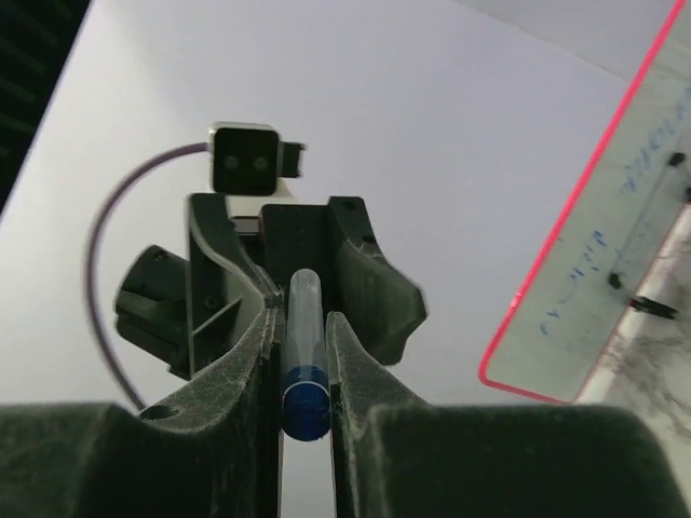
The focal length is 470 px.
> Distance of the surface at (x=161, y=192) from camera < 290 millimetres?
No.
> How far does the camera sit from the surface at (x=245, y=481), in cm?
Around 7.0 centimetres.
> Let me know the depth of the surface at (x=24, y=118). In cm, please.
Around 224.4 centimetres.
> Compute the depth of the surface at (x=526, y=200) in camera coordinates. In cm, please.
Around 74.9 centimetres.
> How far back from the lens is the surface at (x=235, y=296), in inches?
Around 8.3 inches.
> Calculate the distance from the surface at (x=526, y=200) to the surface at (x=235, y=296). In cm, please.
Around 64.3 centimetres.
